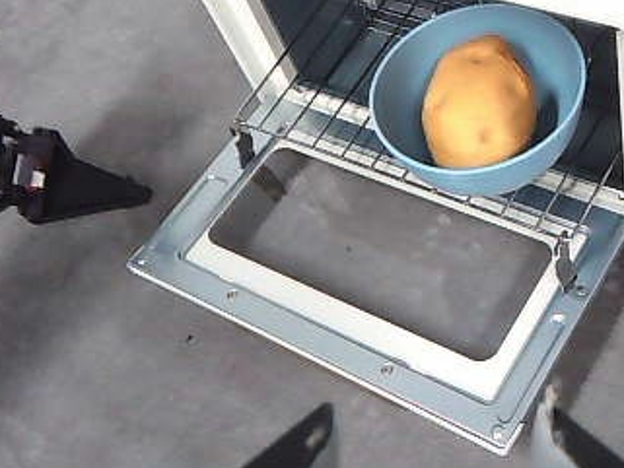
Operator: Looking at this photo, what's the depth of the surface at column 158, row 367?
a) 28.1 cm b) 131.8 cm c) 60.9 cm d) 285.3 cm
Robot: c
Operator: Looking at this photo, what's the depth of the blue bowl at column 407, row 92?
a) 26.1 cm b) 51.3 cm c) 101.0 cm d) 13.2 cm
Robot: b
Operator: Looking at this photo, what's the depth of the surface at column 76, row 189?
a) 99.6 cm b) 59.0 cm
Robot: b
Operator: Looking at this photo, what's the depth of the surface at column 578, row 191?
a) 51.2 cm b) 26.8 cm c) 14.0 cm
Robot: a
Operator: Looking at this photo, what's the depth of the surface at column 564, row 261?
a) 400.4 cm b) 200.1 cm c) 100.0 cm d) 50.0 cm
Robot: d
Operator: Looking at this photo, what's the depth of the surface at column 154, row 290?
a) 109.7 cm b) 65.0 cm
Robot: b
